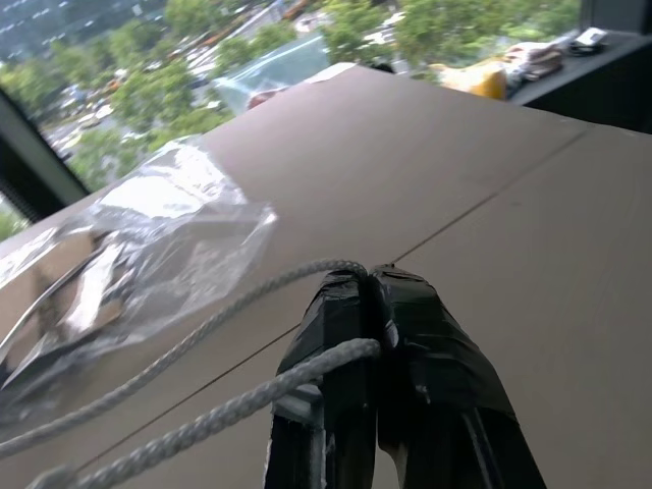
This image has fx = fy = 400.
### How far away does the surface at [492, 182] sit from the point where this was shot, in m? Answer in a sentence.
The range from the camera to the surface at [492, 182] is 0.25 m.

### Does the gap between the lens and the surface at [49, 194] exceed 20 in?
Yep

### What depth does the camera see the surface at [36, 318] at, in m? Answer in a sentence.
The surface at [36, 318] has a depth from the camera of 0.27 m.

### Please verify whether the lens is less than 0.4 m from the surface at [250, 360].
Yep

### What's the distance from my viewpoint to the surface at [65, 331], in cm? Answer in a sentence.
Seen from the camera, the surface at [65, 331] lies at a depth of 27 cm.

